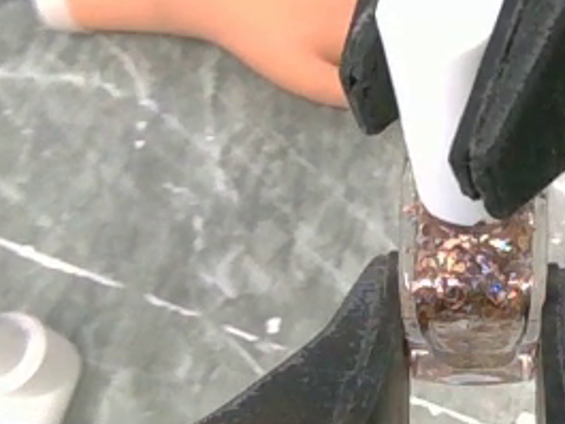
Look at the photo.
(1) From this vantage point, how far off is the surface at [412, 30]? Round it.
Solution: Roughly 10 cm.
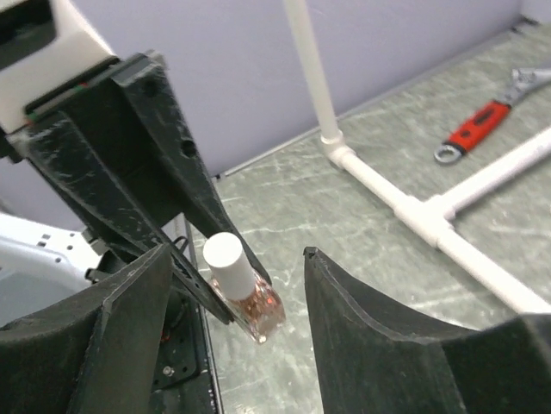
(2) From this vantage point, how far off is the surface at [172, 69]? Round it.
Solution: Roughly 58 cm.
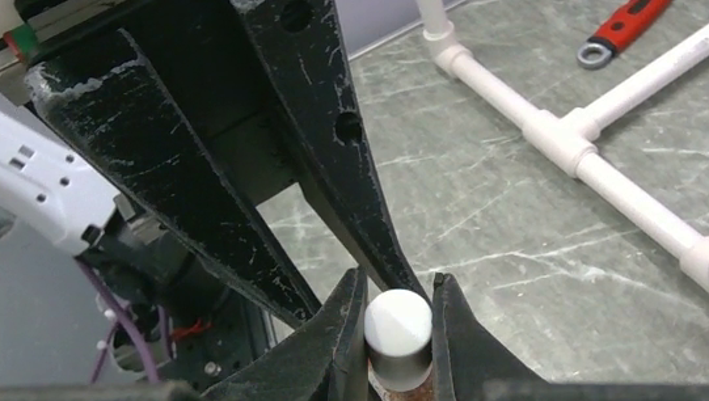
(3) From this vantage point, how far off is the surface at [465, 333]? Round it.
Solution: Roughly 10 cm.
